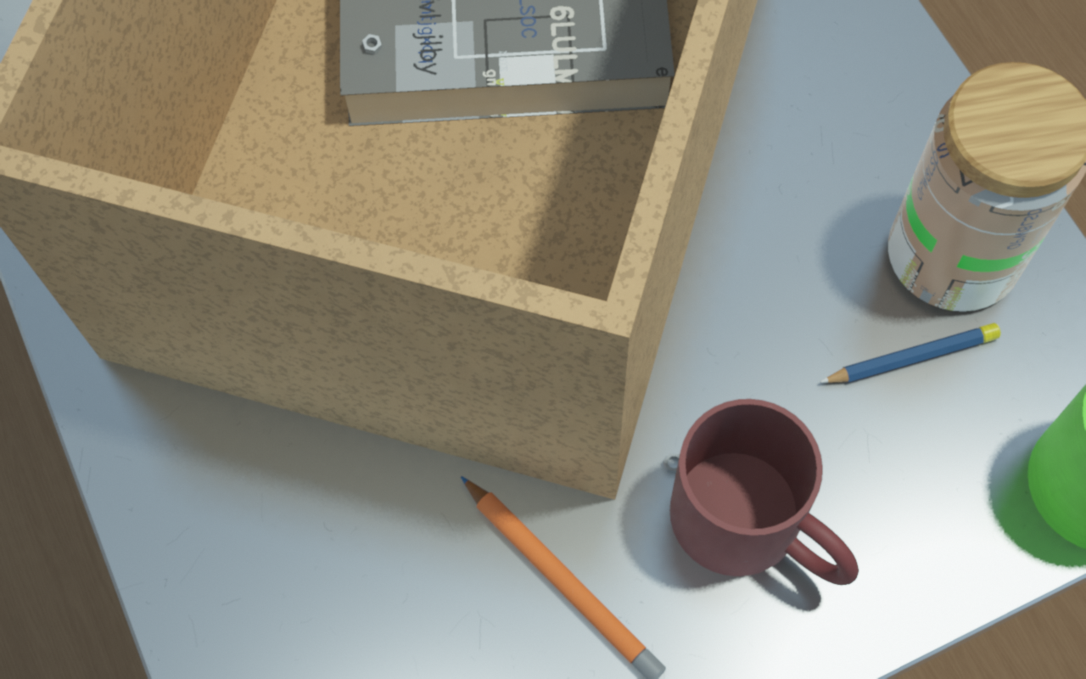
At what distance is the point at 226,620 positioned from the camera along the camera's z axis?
0.782m

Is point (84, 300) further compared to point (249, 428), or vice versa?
point (249, 428)

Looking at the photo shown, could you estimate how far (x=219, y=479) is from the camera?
81.3 cm

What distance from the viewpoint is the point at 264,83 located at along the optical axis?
0.909 meters

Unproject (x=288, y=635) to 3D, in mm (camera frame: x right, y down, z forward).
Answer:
(-132, 154, 779)

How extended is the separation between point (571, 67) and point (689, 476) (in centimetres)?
24.8

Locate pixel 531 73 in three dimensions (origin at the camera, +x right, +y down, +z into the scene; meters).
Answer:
(-0.007, -0.154, 0.867)

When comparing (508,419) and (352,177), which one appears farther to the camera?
(352,177)

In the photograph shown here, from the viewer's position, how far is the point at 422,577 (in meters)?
0.789

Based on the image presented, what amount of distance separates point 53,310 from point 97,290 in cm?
13.1

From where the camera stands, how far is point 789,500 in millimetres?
798

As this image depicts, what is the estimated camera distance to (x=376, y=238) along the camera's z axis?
2.839 feet

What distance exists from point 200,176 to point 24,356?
75.6cm

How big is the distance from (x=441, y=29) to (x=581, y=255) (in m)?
0.158

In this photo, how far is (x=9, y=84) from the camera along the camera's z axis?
655mm

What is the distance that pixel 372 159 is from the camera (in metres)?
0.886

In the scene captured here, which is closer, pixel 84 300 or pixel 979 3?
pixel 84 300
